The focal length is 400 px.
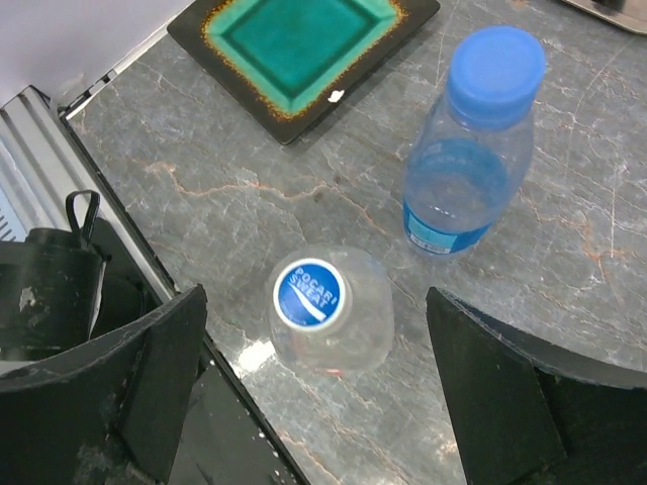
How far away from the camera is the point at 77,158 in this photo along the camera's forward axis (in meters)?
0.436

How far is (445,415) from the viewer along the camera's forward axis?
311 millimetres

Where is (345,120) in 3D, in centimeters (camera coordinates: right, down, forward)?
(2.3, -12.1, 38.9)

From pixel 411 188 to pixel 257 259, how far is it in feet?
0.628

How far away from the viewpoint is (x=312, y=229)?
368mm

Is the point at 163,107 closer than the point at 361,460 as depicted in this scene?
No

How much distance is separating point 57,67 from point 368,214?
42.5 cm

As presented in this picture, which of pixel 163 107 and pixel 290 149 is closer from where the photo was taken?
pixel 290 149

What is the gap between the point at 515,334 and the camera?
9.8 cm

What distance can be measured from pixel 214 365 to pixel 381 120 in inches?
10.85

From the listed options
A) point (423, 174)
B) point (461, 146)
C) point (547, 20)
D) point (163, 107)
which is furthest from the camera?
point (163, 107)

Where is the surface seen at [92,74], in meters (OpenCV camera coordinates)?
(-0.289, -0.213, 0.493)

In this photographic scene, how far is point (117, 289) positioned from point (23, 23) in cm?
32.3

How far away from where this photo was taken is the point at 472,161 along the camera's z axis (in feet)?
0.562

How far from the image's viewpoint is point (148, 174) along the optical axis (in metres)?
0.415

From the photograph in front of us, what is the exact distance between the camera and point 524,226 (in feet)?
1.100

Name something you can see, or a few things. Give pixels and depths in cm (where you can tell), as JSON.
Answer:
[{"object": "plain clear plastic water bottle", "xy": [329, 349]}, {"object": "blue-tinted plastic water bottle", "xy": [470, 152]}, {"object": "grey marbled tabletop", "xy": [233, 202], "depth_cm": 38.9}]

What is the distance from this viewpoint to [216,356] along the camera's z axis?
1.173ft
